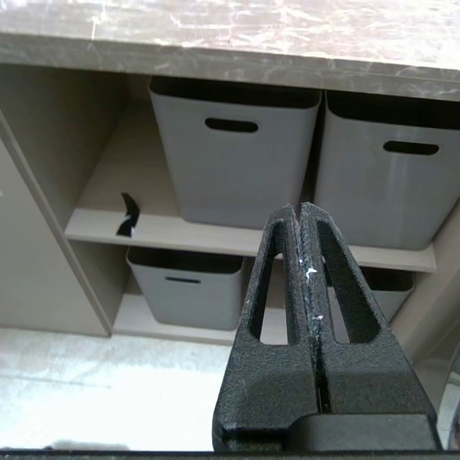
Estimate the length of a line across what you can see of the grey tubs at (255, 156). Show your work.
Physical size ≈ 24.4 cm
Opposite edges: (163, 148), (307, 161)
Apparent size = √((307 − 163)² + (161 − 148)²) = 145 px
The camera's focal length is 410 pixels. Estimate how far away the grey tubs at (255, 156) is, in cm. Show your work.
Distance = focal length × physical size ÷ apparent size = 410 × 24.4 ÷ 145 = 69.0 cm
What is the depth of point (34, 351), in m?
1.133
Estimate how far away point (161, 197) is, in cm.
90.2
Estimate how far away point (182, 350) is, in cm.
116.6
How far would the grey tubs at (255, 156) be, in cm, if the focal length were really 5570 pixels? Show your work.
Distance = focal length × physical size ÷ apparent size = 5570 × 24.4 ÷ 145 = 937.3 cm
